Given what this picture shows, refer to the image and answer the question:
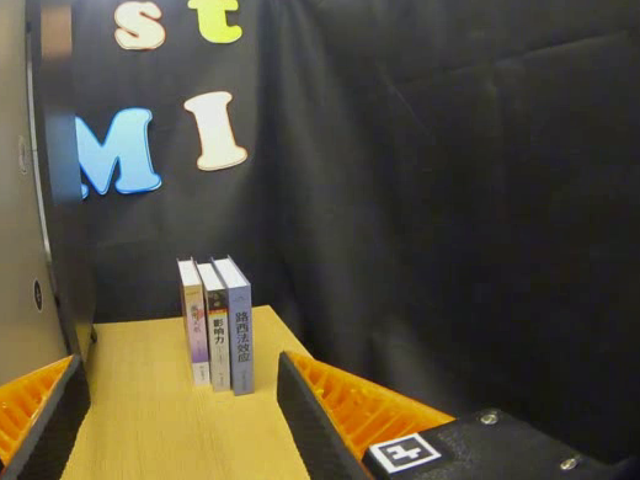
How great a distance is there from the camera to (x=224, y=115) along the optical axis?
106.4cm

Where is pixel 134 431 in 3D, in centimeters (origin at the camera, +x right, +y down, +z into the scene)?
(-24.0, 33.9, 48.6)

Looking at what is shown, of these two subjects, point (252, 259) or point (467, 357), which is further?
point (252, 259)

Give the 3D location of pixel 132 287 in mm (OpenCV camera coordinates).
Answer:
(-496, 159, 981)

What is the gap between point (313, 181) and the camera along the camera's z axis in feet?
3.551

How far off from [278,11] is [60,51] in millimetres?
878

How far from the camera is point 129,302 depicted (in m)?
0.980

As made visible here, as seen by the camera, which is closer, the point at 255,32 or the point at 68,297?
the point at 68,297

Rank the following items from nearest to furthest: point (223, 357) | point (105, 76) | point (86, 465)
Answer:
point (86, 465)
point (223, 357)
point (105, 76)

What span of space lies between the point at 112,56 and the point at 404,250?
3.213ft

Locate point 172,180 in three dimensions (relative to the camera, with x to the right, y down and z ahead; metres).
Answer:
(-0.398, -0.183, 1.012)

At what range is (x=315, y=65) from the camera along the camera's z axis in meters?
1.048

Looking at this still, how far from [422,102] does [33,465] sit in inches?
32.53

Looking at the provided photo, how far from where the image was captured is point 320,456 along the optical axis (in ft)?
0.340

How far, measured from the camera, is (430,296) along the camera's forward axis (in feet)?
2.692

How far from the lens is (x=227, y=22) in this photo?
105.7 centimetres

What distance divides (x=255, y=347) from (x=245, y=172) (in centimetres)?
57.5

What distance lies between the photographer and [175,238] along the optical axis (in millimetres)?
1025

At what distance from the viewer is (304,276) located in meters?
1.119

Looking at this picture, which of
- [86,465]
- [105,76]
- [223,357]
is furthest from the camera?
[105,76]

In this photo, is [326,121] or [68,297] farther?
[326,121]

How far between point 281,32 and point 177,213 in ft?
2.400

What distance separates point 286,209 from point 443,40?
682mm
